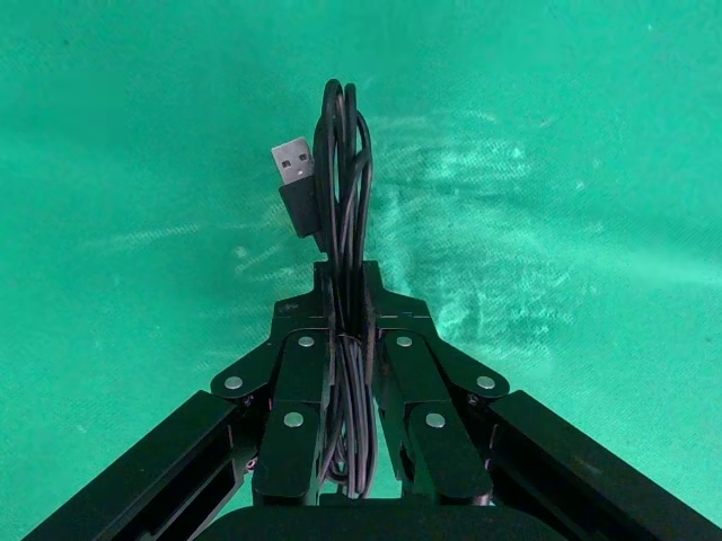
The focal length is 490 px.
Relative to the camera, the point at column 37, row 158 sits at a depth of 0.163 metres.
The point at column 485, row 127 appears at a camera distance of 0.195 metres.
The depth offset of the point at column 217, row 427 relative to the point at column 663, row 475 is -0.138 metres.
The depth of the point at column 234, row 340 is 0.182 metres.
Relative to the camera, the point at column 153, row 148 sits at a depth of 0.170 metres.
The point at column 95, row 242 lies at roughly 0.169 metres from the camera.
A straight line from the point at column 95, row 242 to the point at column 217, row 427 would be 0.114 metres long.
